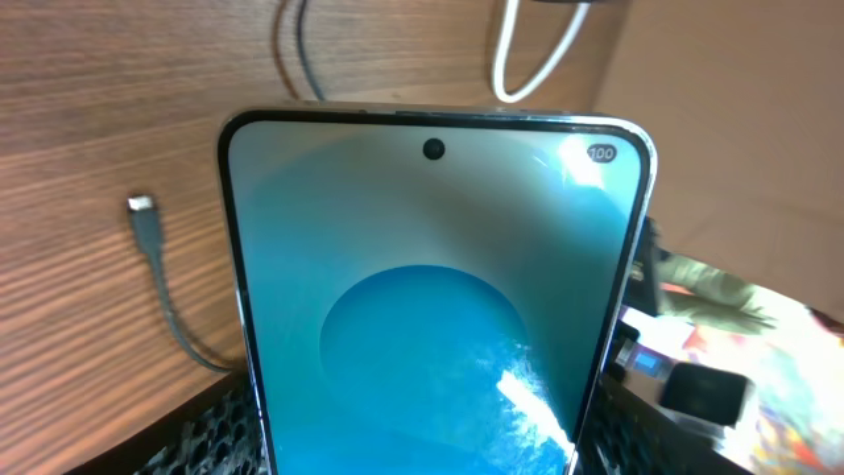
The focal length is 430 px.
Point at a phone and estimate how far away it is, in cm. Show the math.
Pixel: (435, 224)
Opposite edges: (238, 290), (621, 290)
Size in the image = 621 − 238 = 383 px
Physical size ≈ 7.2 cm
Depth = focal length × physical size / size in the image = 430 × 7.2 / 383 = 8.1 cm
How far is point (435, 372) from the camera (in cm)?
8.8
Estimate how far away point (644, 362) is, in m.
0.283
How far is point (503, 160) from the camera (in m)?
0.071
